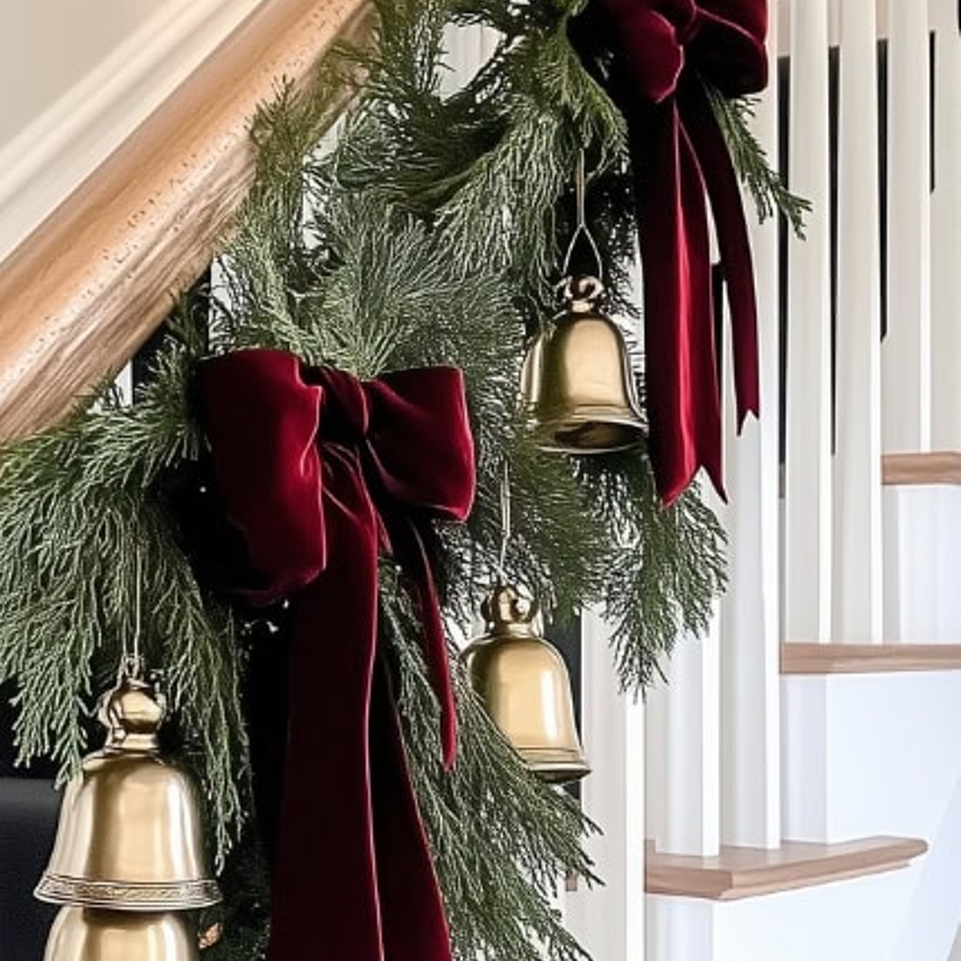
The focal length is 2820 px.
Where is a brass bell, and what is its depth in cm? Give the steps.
Pixel: (131, 818)
Opposite edges: (129, 908), (131, 665)
Apparent size = √((131 − 129)² + (908 − 665)²) = 243 px
Physical size ≈ 12.5 cm
Depth = focal length × physical size / apparent size = 2820 × 12.5 / 243 = 145.1 cm
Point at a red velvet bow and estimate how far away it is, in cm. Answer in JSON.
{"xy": [344, 710], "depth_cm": 148.7}
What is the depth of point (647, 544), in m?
1.953
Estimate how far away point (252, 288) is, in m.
1.544
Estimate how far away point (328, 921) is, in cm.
147.2
